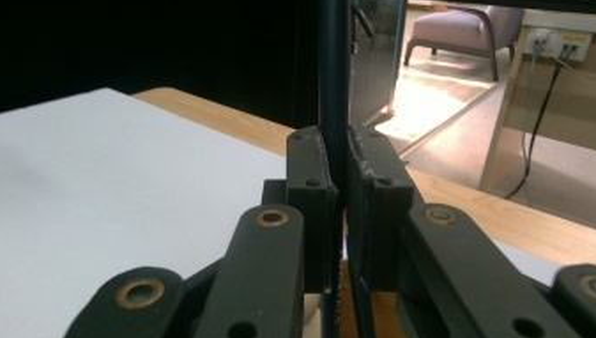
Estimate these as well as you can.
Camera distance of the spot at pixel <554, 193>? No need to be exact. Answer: 163 cm
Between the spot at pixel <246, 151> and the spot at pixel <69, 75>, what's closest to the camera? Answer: The spot at pixel <246, 151>
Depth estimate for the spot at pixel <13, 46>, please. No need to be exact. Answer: 108 cm
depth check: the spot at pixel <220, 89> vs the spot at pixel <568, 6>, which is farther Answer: The spot at pixel <220, 89>
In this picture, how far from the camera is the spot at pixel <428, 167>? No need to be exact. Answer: 180 cm
